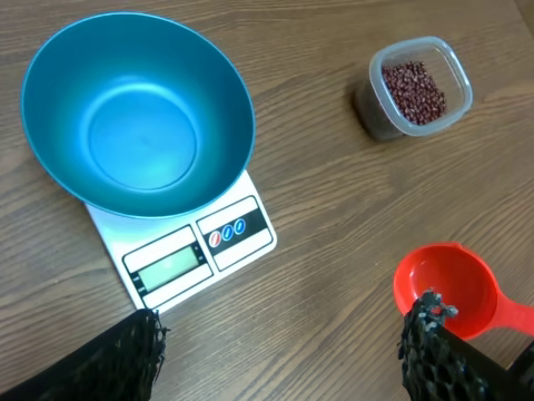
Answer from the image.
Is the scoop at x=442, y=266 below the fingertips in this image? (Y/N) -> N
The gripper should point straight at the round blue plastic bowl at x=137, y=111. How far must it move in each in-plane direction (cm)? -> 13.6 centimetres to the left, then 0.1 centimetres up
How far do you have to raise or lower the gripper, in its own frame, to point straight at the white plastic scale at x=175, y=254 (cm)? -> 12.1 centimetres down
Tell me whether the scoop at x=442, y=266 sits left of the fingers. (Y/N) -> N
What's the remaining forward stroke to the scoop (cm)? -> 13.2 centimetres
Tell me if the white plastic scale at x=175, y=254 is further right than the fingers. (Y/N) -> N
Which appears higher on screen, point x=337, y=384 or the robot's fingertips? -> the robot's fingertips
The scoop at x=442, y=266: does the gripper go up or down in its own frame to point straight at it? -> down
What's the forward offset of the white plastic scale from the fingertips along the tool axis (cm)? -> 21.0 centimetres
